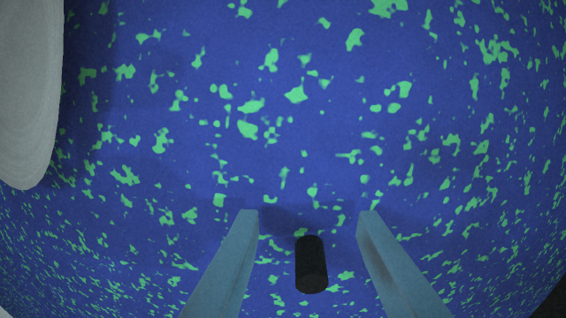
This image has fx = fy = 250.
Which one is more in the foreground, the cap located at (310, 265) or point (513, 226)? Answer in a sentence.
The cap located at (310, 265) is closer to the camera.
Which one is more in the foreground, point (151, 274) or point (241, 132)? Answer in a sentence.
Point (241, 132) is closer to the camera.
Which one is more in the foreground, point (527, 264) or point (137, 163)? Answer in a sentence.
Point (137, 163) is closer to the camera.
